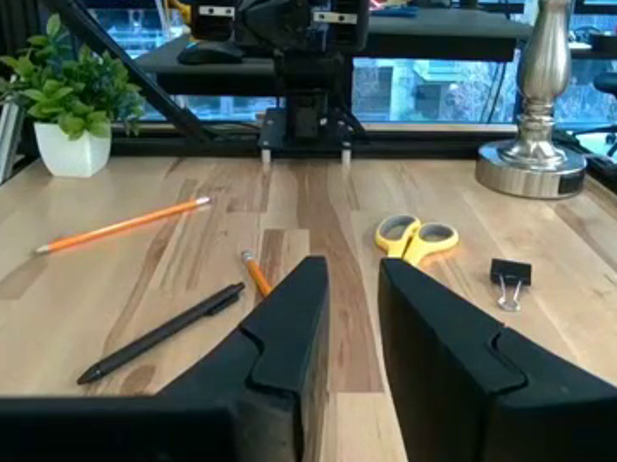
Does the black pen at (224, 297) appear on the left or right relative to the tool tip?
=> Left
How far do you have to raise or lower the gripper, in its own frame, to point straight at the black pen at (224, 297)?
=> 175 mm down
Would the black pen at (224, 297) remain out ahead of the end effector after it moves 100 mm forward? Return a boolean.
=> True
